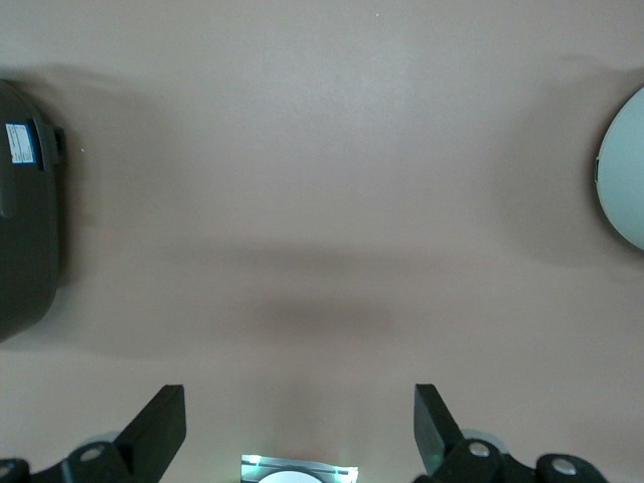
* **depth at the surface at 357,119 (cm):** 51.9
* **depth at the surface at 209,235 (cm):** 56.8
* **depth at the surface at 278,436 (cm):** 64.8
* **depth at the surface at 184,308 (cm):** 59.8
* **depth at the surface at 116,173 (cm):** 55.0
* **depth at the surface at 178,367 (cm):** 62.4
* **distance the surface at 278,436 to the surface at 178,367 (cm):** 20.0
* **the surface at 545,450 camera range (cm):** 63.8
